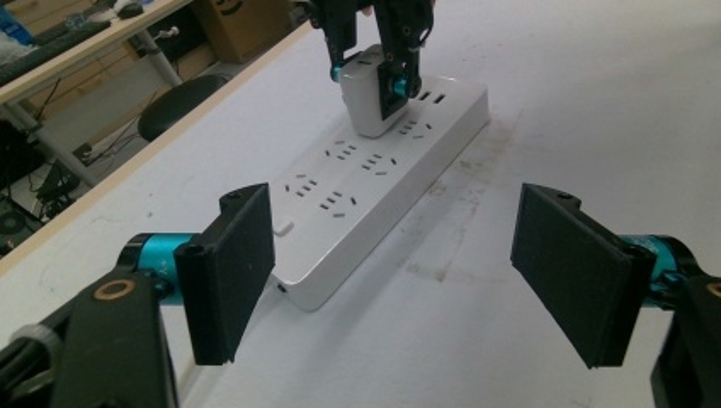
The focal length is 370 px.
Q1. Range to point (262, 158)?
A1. 352 millimeters

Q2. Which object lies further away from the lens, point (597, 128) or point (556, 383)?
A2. point (597, 128)

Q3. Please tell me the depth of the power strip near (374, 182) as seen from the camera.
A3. 243 millimeters

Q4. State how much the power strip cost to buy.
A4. I can't tell the power strip's price from the photo.

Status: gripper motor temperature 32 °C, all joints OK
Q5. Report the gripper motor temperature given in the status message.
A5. 32 °C

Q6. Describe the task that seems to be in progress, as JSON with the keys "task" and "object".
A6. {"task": "plugging in or unplugging", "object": "white charger"}

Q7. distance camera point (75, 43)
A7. 1214 millimeters

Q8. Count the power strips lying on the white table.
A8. One power strip

